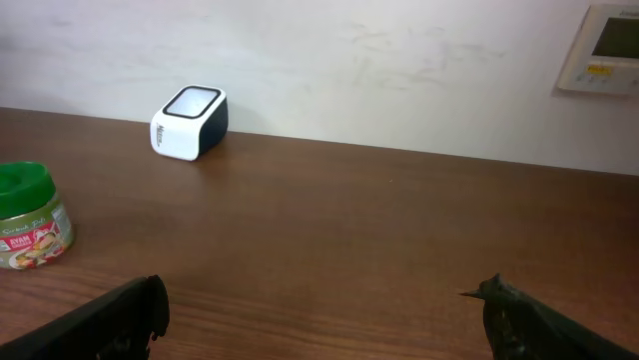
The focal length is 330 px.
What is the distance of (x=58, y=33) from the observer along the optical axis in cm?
58.7

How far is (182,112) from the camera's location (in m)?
0.520

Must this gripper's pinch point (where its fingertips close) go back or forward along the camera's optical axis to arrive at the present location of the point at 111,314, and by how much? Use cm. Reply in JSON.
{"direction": "back", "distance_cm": 2.0}

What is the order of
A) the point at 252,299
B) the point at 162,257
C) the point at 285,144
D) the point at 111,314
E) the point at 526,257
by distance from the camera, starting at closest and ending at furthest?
the point at 111,314, the point at 252,299, the point at 162,257, the point at 526,257, the point at 285,144

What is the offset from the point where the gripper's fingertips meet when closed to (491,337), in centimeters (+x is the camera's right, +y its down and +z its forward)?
(5.0, 1.0, -0.4)

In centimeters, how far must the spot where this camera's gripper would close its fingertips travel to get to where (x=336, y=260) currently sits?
26.0

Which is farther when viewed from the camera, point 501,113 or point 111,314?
point 501,113

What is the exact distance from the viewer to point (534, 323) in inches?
2.87

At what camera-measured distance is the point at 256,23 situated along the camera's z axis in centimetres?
54.1

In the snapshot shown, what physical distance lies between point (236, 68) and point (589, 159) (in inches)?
26.15

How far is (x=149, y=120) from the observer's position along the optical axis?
2.135ft

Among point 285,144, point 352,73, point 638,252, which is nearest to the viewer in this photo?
point 638,252

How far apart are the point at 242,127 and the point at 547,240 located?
0.526 m

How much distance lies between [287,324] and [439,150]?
45.8cm

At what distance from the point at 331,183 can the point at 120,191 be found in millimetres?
294

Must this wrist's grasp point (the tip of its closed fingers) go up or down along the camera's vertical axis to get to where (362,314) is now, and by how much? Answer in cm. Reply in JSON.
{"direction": "down", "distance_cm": 8.7}

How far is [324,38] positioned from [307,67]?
2.24 inches

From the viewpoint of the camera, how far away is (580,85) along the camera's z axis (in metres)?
0.520

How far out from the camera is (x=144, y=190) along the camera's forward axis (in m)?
0.440

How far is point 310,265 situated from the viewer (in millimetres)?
340

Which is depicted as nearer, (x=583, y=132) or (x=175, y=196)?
(x=175, y=196)

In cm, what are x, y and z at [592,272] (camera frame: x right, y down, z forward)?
(31.2, 10.6, 36.3)

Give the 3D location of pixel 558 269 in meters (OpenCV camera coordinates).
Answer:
(0.274, 0.103, 0.364)

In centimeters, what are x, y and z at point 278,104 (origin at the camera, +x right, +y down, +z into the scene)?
(-7.2, -13.8, 60.5)

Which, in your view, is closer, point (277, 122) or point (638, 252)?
point (638, 252)

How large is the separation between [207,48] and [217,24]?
4.6cm

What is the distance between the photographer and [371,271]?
1.112 ft
